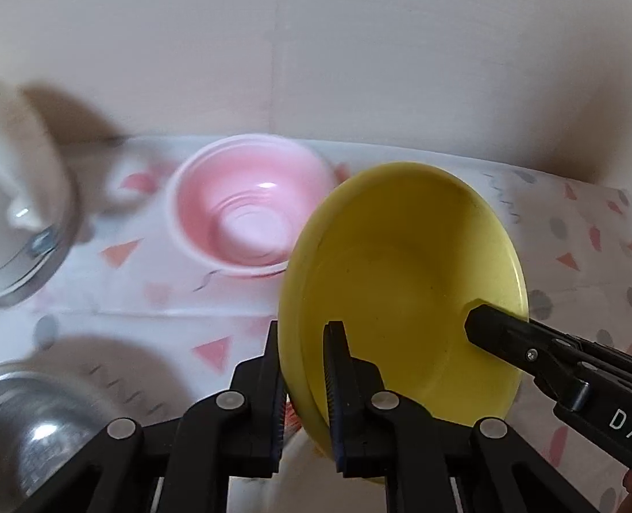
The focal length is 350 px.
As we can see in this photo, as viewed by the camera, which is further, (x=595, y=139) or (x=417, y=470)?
(x=595, y=139)

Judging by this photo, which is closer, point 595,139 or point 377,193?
point 377,193

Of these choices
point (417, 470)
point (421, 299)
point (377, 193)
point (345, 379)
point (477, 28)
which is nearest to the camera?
point (417, 470)

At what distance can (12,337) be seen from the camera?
0.19 m

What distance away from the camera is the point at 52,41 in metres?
0.18

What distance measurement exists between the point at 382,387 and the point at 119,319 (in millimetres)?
205

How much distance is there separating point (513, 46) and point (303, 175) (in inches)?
8.99

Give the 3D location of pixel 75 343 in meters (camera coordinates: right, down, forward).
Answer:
(-0.170, 0.065, 0.203)

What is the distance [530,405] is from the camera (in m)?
0.23

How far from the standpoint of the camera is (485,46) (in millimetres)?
241

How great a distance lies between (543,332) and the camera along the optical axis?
0.11 meters

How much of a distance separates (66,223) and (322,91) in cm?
24.4

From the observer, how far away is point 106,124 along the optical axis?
0.27m

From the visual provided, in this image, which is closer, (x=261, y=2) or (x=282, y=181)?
(x=261, y=2)

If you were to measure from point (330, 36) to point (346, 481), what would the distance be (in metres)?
0.31

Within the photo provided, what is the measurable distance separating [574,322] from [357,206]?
289 mm

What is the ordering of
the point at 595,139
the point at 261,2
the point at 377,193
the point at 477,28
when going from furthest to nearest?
the point at 595,139 → the point at 477,28 → the point at 261,2 → the point at 377,193

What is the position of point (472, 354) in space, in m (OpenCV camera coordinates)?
(0.069, 0.044, 0.141)

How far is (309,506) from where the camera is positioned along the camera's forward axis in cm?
17.3

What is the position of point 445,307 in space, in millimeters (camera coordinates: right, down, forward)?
(59, 24, 152)

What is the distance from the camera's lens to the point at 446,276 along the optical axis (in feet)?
0.50

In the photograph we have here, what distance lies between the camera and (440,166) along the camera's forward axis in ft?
1.12

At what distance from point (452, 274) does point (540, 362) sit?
0.191ft
